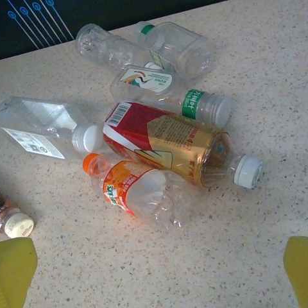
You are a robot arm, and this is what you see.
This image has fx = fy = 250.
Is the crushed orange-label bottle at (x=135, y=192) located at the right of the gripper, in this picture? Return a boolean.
False
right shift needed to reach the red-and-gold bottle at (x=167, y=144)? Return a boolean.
True
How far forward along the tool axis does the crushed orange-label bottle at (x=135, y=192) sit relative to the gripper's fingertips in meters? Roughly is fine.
0.13 m.
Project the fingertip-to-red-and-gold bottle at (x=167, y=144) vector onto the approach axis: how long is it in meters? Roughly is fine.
0.17 m.
